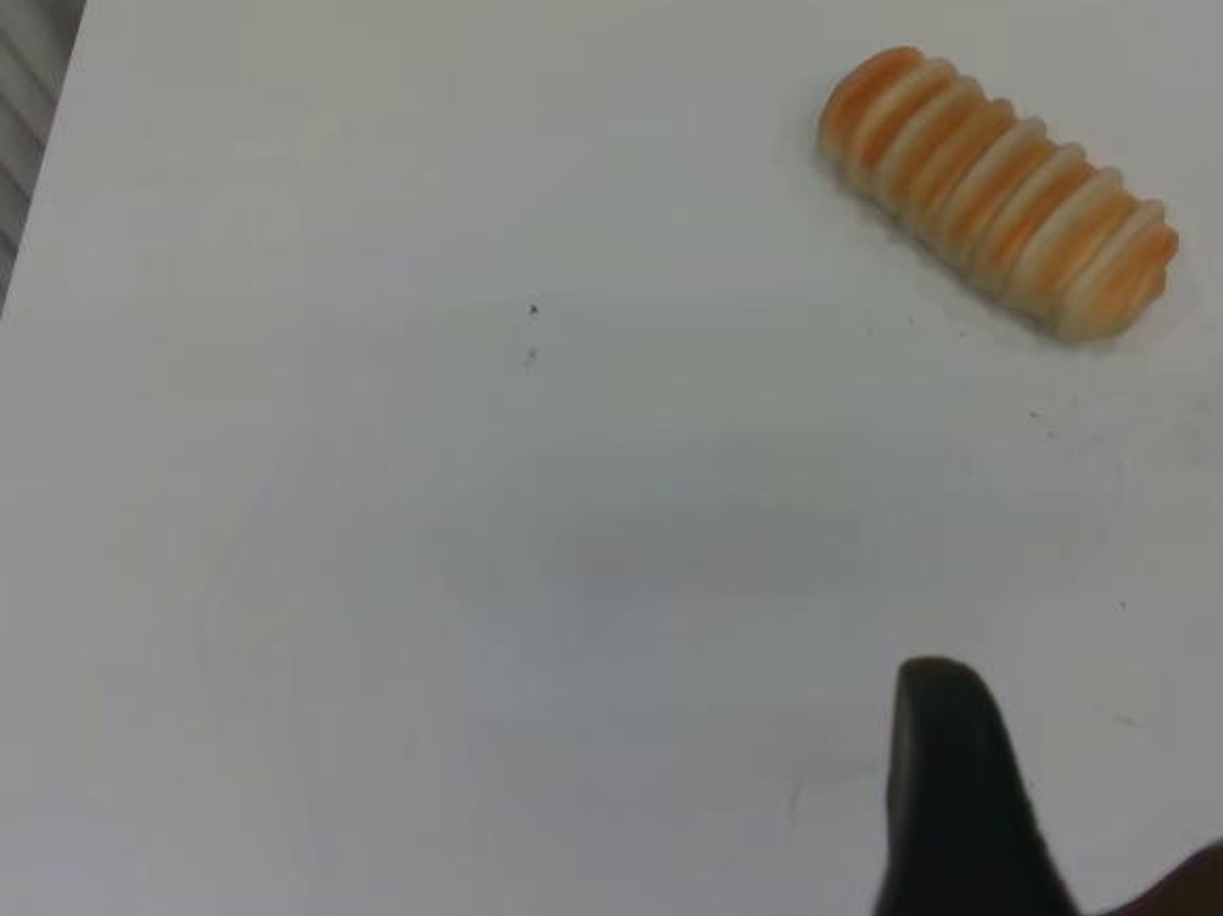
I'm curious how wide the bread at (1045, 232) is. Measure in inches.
2.3

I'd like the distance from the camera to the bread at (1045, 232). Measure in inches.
17.8

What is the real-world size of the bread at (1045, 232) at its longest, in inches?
5.4

